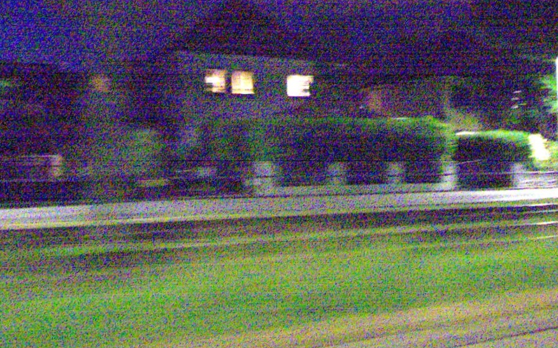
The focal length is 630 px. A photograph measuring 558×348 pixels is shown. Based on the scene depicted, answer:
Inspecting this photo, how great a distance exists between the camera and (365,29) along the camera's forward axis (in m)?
49.8

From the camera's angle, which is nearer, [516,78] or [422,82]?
[516,78]

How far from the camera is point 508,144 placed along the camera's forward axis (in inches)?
1077

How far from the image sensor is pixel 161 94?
1290 inches

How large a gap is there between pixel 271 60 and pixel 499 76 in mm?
13377

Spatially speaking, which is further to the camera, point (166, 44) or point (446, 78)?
point (446, 78)

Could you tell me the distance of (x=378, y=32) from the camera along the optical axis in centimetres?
4948

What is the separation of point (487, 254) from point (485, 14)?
17.0 metres

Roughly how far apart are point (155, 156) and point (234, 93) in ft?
36.0

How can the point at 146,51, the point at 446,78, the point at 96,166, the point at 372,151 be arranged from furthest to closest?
the point at 446,78, the point at 146,51, the point at 372,151, the point at 96,166

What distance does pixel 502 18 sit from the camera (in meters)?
20.3

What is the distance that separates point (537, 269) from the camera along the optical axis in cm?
636

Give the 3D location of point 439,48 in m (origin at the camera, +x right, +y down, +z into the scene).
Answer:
(10.86, -8.18, 41.23)

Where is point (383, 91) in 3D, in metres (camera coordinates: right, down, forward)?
(7.48, -5.69, 44.36)

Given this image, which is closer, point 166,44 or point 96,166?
point 96,166

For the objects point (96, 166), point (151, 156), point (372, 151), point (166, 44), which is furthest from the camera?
point (166, 44)

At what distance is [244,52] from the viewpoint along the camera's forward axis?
32.7 m

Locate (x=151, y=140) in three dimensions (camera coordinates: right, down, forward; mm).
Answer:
(-4483, -1176, 22823)

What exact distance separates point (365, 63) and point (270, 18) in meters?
15.5

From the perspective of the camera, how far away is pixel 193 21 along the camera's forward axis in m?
35.3

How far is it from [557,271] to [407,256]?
5.41 feet

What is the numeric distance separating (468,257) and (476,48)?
110ft

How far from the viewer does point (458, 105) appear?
39.3 m
